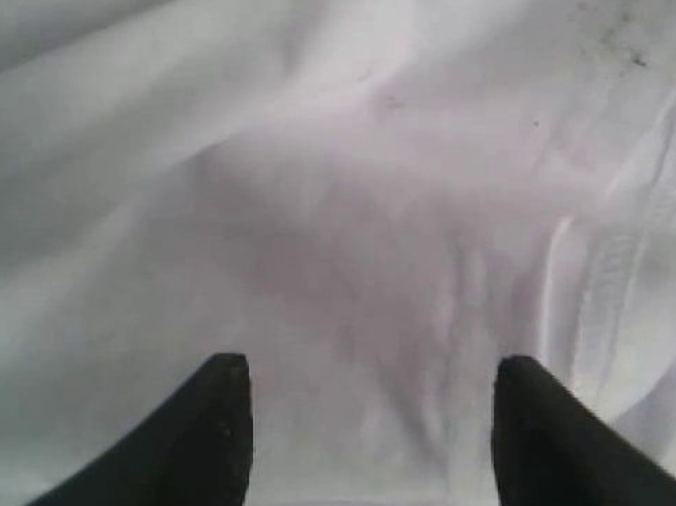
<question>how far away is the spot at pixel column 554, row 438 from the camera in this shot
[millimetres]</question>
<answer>That's 89 millimetres.</answer>
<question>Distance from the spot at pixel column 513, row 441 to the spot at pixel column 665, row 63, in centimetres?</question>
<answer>About 10.2 centimetres apart.</answer>
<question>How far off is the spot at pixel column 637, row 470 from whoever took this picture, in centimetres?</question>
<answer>The camera is 8.1 centimetres from the spot at pixel column 637, row 470.</answer>
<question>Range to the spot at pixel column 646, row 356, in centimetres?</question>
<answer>It's roughly 16.1 centimetres from the lens.</answer>
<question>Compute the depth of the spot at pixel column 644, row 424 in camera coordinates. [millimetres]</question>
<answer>I'd say 172 millimetres.</answer>
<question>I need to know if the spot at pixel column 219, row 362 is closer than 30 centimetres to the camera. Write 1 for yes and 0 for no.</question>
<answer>1</answer>
